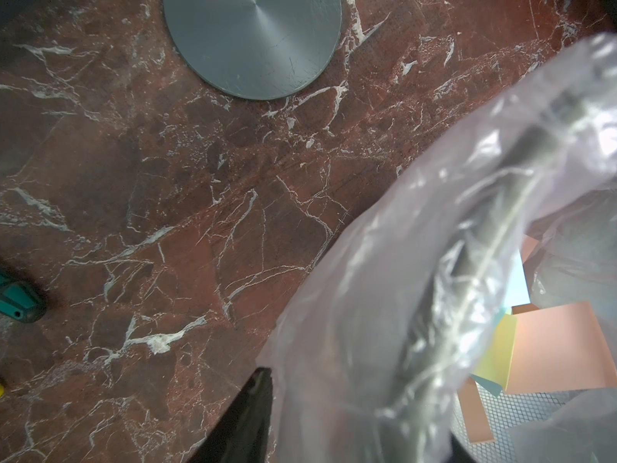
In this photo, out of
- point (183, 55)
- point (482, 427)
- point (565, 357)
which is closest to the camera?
point (565, 357)

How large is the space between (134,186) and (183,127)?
0.083m

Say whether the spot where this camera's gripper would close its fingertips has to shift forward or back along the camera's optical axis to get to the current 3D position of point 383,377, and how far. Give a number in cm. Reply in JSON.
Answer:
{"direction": "back", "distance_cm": 2.5}

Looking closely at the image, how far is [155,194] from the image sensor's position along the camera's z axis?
0.309 m

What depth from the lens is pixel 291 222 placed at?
0.316 meters

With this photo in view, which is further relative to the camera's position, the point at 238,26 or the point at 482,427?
the point at 238,26

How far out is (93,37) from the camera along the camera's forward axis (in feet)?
1.003

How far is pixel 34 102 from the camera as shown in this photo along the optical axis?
0.303 metres

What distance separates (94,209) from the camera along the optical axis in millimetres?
306

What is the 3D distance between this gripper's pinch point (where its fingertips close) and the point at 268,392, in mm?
22

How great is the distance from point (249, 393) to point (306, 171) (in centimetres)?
26.3

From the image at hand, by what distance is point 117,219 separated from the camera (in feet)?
1.008

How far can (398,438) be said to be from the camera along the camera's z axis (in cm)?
6.6

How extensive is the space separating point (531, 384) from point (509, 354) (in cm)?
2.2

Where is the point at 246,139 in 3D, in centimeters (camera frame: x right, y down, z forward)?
(-7.1, -10.2, 31.3)

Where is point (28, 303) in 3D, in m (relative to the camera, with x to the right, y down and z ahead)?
(-0.278, 0.067, 0.282)

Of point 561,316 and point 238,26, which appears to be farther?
point 238,26

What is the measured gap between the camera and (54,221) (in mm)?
304

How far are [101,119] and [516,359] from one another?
18.06 inches

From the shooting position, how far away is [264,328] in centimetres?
31.4

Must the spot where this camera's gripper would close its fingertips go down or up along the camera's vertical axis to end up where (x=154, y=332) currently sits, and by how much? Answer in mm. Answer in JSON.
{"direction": "down", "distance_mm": 57}

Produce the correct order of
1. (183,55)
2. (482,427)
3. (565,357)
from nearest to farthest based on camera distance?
(565,357), (482,427), (183,55)

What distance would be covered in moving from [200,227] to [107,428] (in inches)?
9.10

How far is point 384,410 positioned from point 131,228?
1.078ft

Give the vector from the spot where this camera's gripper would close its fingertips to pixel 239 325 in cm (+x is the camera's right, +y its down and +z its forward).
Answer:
(-8.7, 5.4, 21.8)

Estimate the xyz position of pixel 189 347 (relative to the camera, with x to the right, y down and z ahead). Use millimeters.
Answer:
(-135, 124, 310)

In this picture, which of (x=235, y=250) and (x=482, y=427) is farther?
(x=235, y=250)
